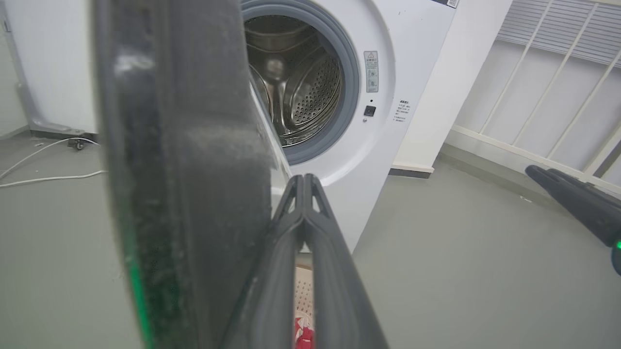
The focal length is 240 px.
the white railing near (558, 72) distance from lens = 134 cm
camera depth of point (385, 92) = 51 cm
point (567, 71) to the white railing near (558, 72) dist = 5 cm
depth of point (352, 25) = 44 cm
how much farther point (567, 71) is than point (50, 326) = 85 cm
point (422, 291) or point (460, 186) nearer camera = Point (422, 291)
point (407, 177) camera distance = 137 cm
